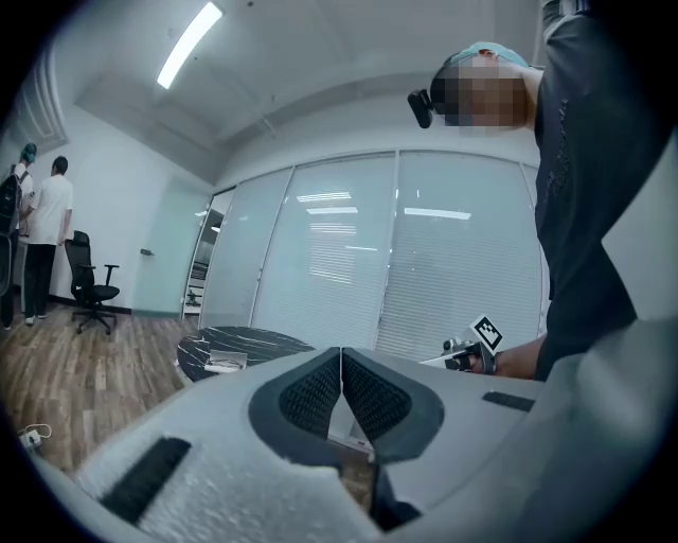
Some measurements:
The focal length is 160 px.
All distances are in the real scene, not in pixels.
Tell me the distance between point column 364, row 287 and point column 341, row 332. 34.4 cm
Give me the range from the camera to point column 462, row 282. 84.3 cm
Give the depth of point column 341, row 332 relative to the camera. 105.0 cm
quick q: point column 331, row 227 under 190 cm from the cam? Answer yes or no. yes
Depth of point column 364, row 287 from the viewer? 105.8 cm
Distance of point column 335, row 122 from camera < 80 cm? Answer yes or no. no
